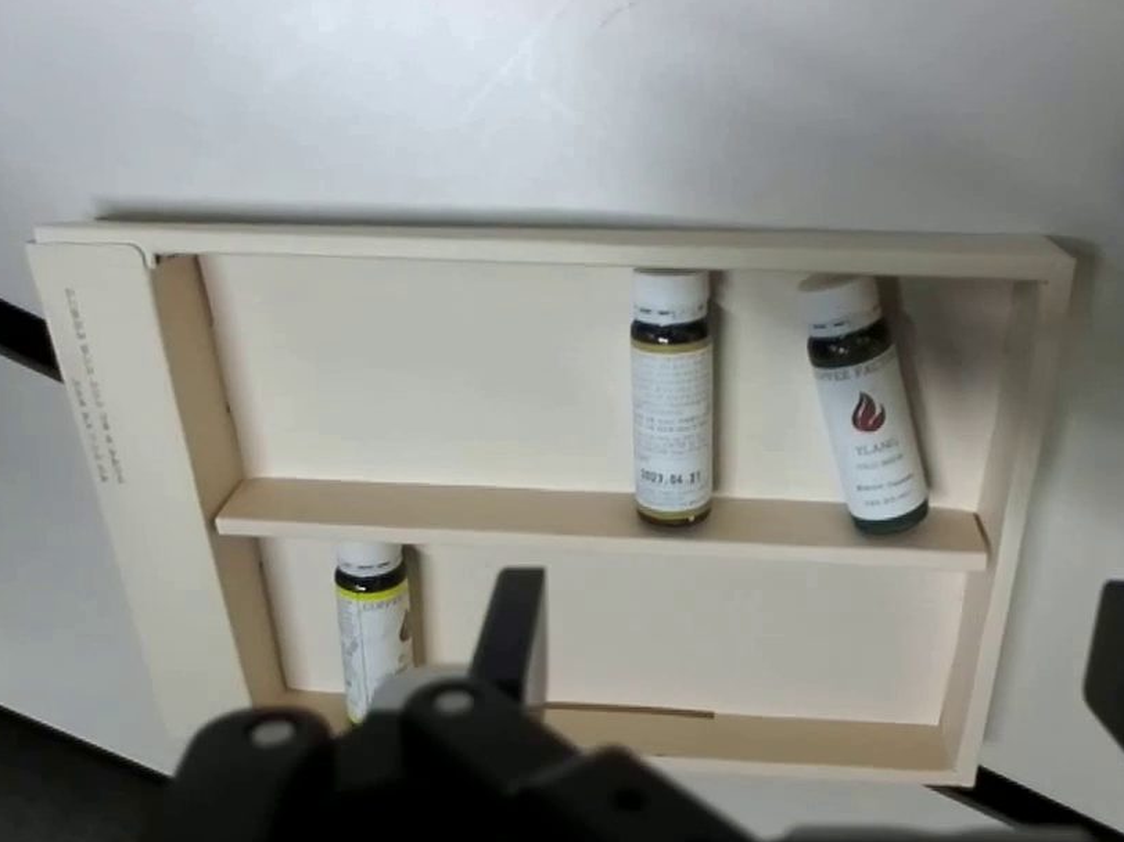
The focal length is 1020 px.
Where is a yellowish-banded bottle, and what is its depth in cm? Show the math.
Position in the image: (672, 421)
Edge pixels: (671, 270), (674, 525)
Size in the image = sqrt((674 - 671)^2 + (525 - 270)^2) = 255 px
Real size ≈ 7.8 cm
Depth = focal length * real size / size in the image = 1020 * 7.8 / 255 = 31.2 cm
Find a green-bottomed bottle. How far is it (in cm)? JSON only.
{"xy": [872, 421], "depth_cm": 28.8}
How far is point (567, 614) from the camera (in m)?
0.36
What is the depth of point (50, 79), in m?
0.29
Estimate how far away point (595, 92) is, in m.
0.28
